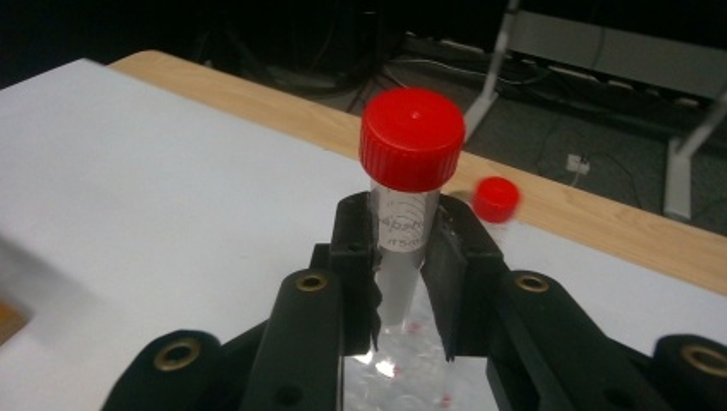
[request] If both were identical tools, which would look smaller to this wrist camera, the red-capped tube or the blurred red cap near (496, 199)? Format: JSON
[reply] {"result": "the blurred red cap"}
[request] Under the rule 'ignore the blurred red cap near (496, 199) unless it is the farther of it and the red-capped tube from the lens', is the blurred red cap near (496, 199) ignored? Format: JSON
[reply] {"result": "no"}
